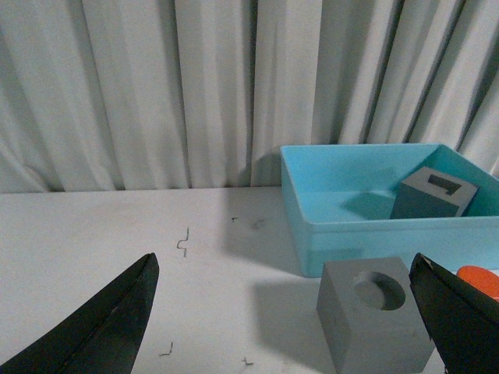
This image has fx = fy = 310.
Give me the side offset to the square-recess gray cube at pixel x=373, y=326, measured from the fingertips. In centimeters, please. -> 10.0 cm right
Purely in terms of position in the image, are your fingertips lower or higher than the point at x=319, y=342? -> higher
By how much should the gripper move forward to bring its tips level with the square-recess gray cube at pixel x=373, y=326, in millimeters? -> 99 mm
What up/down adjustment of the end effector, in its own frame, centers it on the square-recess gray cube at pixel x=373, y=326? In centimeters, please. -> 17.1 cm down
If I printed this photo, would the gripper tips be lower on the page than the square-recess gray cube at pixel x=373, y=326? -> no
